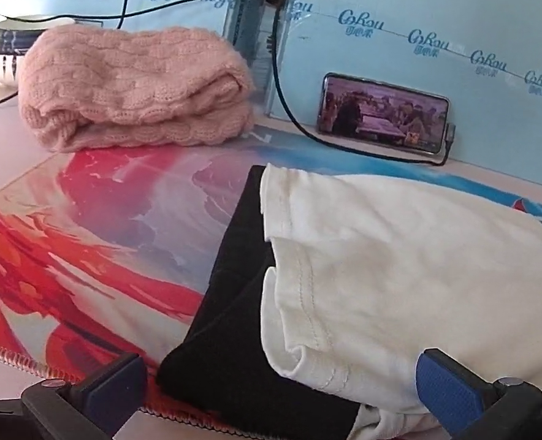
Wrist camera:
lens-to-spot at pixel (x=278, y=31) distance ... 51.2 centimetres
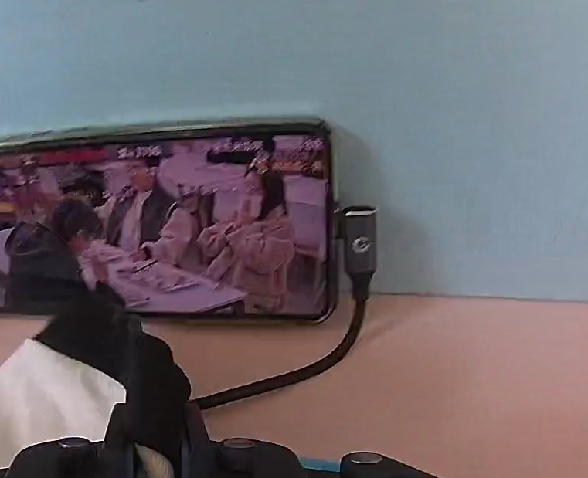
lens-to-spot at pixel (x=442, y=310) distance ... 22.6 centimetres
